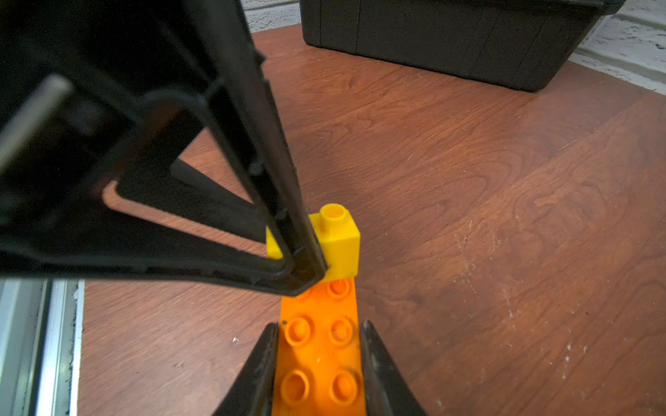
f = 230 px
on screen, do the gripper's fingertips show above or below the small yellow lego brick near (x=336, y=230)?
below
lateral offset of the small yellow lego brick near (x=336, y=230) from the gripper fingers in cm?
0.5 cm right
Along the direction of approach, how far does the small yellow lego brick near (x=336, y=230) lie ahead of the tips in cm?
1.1 cm
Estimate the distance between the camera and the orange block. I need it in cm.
7.8 cm
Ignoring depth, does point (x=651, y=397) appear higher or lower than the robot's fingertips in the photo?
lower
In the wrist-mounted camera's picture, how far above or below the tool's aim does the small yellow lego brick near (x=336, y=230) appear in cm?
4.1 cm up
